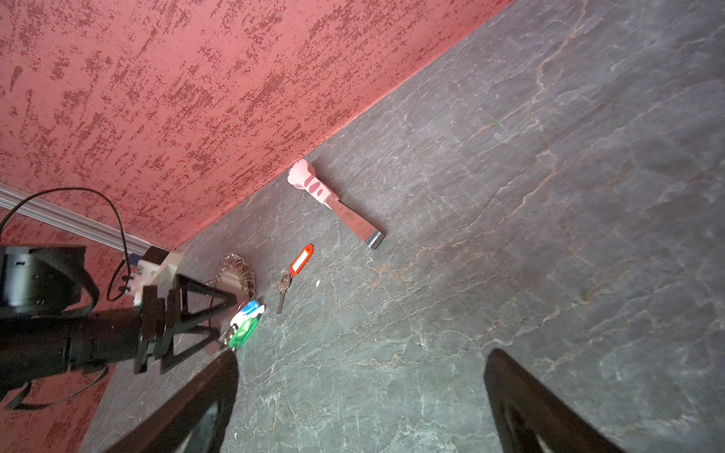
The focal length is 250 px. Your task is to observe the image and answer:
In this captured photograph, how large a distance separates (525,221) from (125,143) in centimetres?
70.0

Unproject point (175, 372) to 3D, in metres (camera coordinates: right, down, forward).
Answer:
(-0.312, 0.245, 0.434)

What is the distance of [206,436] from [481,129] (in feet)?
1.036

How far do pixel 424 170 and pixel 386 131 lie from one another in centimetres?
11.4

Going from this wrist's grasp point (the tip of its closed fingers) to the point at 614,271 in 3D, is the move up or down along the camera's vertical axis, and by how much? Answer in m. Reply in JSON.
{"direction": "up", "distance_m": 0.019}

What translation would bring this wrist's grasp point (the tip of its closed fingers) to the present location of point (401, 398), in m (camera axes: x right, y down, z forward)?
(0.036, 0.086, 0.112)

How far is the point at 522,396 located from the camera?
2.82 inches

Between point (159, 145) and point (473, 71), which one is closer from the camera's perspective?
point (473, 71)

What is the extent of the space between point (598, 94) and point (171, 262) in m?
0.530

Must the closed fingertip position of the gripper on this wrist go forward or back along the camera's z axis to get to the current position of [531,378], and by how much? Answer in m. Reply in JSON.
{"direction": "back", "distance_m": 0.020}

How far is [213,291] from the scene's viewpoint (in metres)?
0.338

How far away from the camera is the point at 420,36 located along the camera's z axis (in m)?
0.396

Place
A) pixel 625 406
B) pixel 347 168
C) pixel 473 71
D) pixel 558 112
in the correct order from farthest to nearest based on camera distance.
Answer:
pixel 347 168 > pixel 473 71 > pixel 558 112 > pixel 625 406

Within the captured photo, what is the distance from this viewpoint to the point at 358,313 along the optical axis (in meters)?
0.268

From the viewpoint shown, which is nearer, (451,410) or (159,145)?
(451,410)

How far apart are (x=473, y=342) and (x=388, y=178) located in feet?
0.672

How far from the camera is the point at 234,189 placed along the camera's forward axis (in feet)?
2.055

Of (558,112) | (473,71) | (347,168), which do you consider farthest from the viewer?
(347,168)

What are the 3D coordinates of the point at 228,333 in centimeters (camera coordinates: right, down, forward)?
(-19.4, 15.9, 38.0)

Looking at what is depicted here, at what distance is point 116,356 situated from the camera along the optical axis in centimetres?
28.0

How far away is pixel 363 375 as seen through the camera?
23.4cm

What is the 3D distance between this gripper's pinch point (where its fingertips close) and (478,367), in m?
0.136

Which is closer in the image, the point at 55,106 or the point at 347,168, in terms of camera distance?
the point at 347,168

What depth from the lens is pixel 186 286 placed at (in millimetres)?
315

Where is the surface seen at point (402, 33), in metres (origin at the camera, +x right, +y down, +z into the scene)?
(0.068, -0.267, 0.391)

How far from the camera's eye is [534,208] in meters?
0.212

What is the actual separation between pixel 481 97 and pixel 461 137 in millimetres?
56
